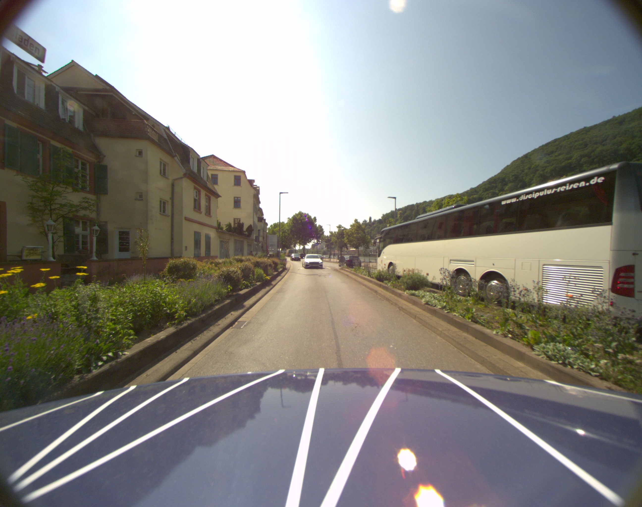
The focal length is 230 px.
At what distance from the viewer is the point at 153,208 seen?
13751 millimetres

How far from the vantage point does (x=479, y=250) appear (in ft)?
23.9

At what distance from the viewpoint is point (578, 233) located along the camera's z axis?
485cm

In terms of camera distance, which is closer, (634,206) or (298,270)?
(634,206)

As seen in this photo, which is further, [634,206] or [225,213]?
[225,213]

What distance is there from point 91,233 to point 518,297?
15120 mm

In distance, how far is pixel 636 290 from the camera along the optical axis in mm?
3911

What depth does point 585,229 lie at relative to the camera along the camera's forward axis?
4763 millimetres

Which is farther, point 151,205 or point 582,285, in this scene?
point 151,205

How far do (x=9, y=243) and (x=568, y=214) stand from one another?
66.2ft

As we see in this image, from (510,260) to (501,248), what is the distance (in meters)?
0.44

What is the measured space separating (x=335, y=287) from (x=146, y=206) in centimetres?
1197

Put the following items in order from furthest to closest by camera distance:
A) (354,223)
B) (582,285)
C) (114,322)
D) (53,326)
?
(354,223) → (582,285) → (114,322) → (53,326)

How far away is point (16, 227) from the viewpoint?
9.20m

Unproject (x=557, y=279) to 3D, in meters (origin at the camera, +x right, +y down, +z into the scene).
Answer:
(5.34, 0.54, 5.11)

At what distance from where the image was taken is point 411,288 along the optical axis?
7.38 m

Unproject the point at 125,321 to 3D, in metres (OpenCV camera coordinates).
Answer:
(-2.68, 0.88, 3.06)

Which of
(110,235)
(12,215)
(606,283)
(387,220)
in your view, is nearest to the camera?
(606,283)

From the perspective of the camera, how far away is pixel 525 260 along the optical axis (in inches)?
228

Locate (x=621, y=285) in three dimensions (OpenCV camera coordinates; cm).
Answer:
(541, 53, 407)

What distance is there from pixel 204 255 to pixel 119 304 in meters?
17.4

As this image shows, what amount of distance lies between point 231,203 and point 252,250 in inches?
323

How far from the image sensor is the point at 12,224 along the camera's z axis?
9.07m
